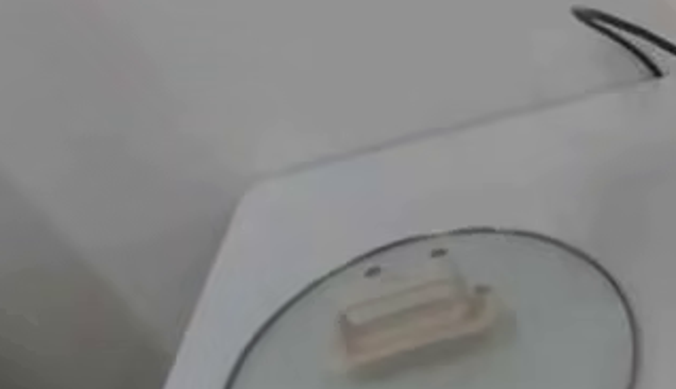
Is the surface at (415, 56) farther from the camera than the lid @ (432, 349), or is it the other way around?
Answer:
the surface at (415, 56)
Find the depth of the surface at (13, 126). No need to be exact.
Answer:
78 cm
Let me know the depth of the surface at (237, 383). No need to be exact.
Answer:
50 cm
